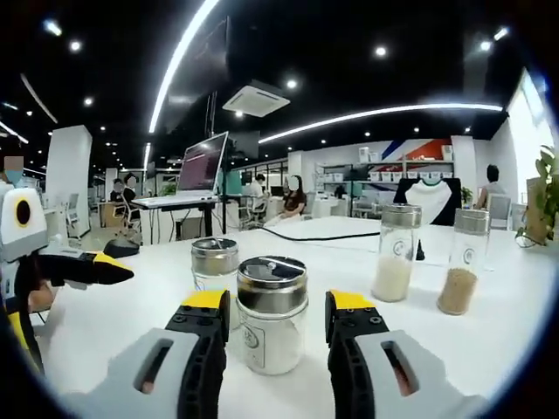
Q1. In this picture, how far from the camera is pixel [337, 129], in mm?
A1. ~4759mm

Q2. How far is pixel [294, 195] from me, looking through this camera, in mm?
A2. ~2664mm

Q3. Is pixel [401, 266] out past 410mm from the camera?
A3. No

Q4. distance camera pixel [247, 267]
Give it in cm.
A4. ~10.9cm

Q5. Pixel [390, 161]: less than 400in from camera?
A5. Yes

